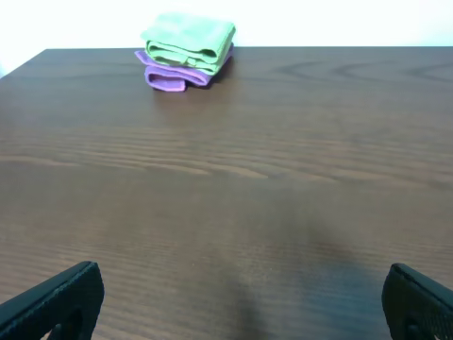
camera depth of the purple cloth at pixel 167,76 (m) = 0.470
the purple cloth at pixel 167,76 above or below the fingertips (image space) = above
